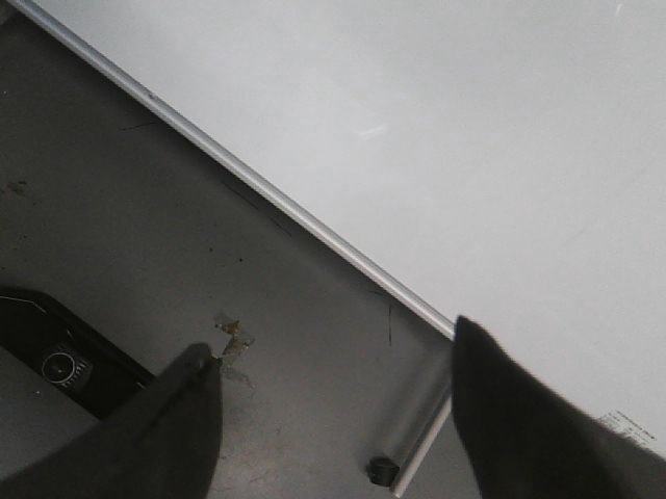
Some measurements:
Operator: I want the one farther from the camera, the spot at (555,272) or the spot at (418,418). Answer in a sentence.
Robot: Of the two, the spot at (555,272) and the spot at (418,418), the farther is the spot at (418,418).
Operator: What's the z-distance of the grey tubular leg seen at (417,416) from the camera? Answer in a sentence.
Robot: The depth of the grey tubular leg seen at (417,416) is 116.6 cm.
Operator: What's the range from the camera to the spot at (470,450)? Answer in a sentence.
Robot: The range from the camera to the spot at (470,450) is 10.5 cm.
